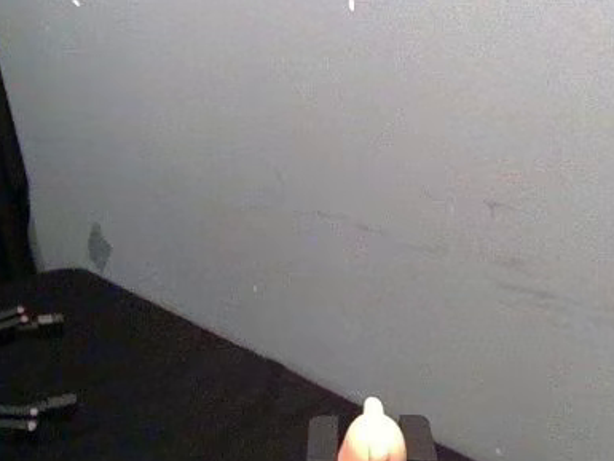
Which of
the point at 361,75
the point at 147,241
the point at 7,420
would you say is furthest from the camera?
the point at 147,241

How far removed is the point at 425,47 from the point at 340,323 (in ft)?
0.864

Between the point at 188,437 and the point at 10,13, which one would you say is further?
the point at 10,13

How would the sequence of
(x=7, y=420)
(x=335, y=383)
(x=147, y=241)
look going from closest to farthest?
(x=7, y=420), (x=335, y=383), (x=147, y=241)

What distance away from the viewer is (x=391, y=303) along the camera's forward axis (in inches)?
21.00

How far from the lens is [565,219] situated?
405 mm

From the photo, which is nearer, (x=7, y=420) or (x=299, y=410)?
(x=7, y=420)

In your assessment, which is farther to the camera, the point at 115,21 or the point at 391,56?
the point at 115,21

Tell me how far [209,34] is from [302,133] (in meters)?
0.145

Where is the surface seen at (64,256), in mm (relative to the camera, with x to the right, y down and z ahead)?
(-370, 39, 979)

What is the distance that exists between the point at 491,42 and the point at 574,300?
0.597 feet

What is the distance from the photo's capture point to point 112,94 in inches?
29.91

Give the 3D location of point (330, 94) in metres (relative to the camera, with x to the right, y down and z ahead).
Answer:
(0.020, -0.112, 0.520)

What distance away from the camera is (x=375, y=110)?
49.3 centimetres

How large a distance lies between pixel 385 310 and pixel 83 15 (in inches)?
20.01

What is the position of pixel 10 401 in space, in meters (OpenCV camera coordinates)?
(-0.291, 0.168, 0.627)

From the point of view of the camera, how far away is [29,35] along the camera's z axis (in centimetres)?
86.2

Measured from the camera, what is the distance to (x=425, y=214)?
485 millimetres

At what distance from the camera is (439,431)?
0.531 meters

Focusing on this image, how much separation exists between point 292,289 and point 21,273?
24.07 inches

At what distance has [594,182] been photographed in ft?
1.264

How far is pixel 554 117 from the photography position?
39.3cm

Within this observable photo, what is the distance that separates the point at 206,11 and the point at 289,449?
0.406 metres
